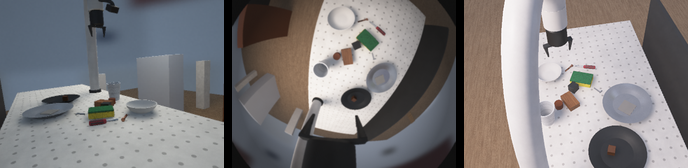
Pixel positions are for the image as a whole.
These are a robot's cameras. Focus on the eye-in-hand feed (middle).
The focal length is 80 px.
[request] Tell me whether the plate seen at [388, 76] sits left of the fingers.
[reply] no
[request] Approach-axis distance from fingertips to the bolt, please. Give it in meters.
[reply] Still 0.308 m.
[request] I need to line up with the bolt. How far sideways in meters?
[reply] My estimate is 0.102 m right.
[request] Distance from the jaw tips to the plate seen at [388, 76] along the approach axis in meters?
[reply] 0.313 m more.
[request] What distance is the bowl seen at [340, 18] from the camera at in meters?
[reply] Approximately 0.274 m.
